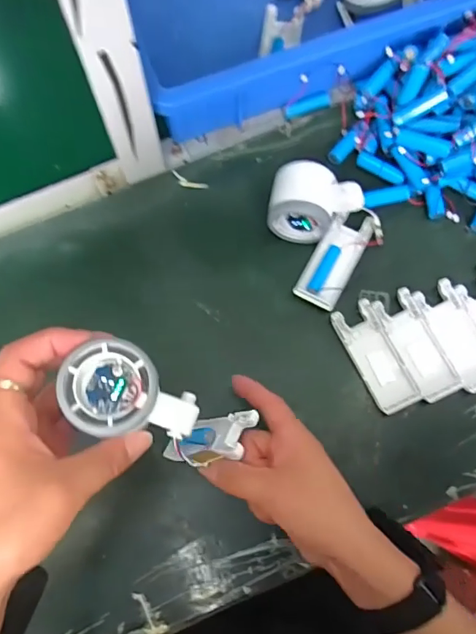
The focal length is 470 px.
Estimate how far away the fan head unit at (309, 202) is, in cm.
44.3
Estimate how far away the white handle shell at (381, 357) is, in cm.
43.2
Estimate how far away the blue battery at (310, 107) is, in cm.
48.0
